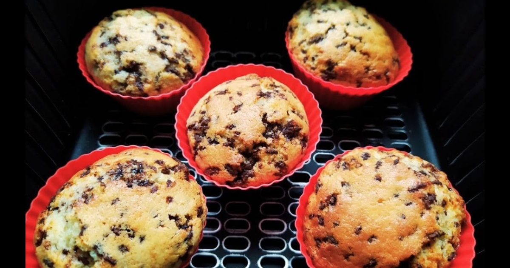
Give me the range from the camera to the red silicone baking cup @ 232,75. Depth: 27.9 centimetres.
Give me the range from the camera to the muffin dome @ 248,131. Depth: 24.3 centimetres.
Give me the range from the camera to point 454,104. Depth: 26.6 centimetres.
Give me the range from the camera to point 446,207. Depth: 22.4 centimetres.
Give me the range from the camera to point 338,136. Depth: 28.2 centimetres.
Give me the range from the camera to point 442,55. Depth: 27.3 centimetres.
